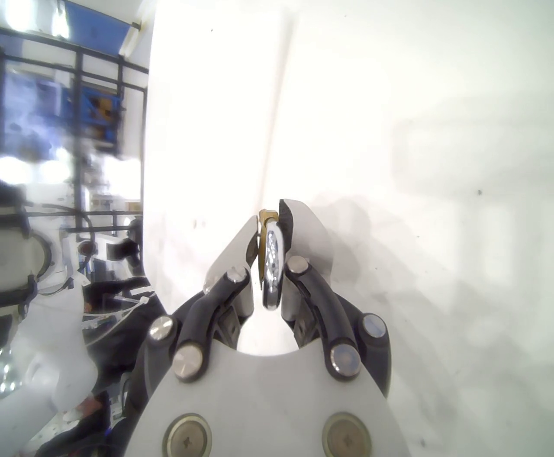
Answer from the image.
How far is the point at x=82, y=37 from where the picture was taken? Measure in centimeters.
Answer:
Roughly 255.1cm.
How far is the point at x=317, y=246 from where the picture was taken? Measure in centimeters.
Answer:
Roughly 10.5cm.
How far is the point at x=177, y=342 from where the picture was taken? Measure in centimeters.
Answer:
Roughly 7.1cm.
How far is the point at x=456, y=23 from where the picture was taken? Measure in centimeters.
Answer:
Roughly 7.6cm.
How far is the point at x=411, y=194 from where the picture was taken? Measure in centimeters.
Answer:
Roughly 9.5cm.
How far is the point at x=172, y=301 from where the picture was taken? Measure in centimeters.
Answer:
Roughly 34.8cm.
